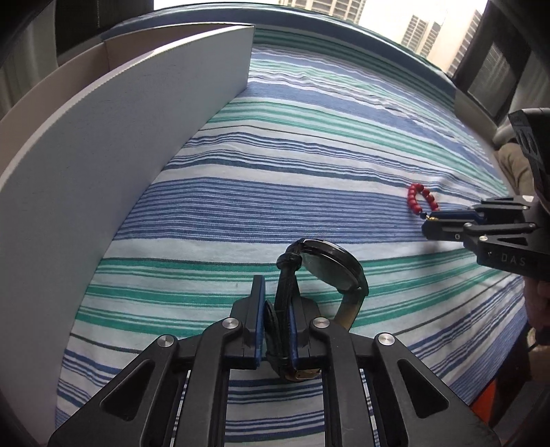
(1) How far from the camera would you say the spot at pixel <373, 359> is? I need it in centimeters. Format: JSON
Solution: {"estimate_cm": 6.2}
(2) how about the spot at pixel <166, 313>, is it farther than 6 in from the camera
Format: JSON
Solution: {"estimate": false}
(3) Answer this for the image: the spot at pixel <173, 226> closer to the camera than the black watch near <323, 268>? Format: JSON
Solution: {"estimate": false}
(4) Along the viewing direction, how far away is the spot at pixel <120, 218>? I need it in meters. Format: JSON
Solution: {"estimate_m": 0.128}
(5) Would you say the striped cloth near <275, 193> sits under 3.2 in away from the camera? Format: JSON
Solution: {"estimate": false}
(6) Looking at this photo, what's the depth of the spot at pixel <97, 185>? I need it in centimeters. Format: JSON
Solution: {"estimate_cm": 9.4}
